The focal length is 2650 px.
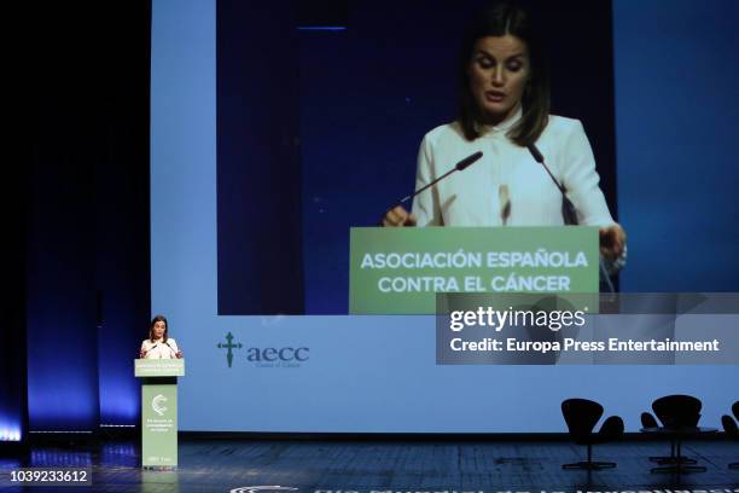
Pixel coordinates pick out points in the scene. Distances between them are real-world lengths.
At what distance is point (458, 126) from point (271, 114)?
1.75m

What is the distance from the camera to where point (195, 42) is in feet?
79.2

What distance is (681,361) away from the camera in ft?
77.0

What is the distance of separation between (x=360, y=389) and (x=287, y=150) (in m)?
2.25

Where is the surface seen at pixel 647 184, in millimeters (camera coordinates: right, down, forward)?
(2456, -549, 23413)

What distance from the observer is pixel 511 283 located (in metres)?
23.0

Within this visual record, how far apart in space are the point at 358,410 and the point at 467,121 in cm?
279

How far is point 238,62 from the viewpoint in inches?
947

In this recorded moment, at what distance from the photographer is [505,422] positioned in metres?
23.7

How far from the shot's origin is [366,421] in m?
23.9

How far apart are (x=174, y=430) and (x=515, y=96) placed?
5524 millimetres

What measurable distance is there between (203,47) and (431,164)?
2.42m

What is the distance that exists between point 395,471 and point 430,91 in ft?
15.9

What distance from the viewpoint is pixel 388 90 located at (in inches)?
935

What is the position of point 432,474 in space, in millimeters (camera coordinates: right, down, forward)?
(470, 1686, 19653)

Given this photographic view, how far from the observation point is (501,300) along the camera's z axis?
75.8 ft

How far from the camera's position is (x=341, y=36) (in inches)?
936

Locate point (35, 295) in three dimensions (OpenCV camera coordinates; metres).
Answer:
(-3.03, 0.44, 24.06)
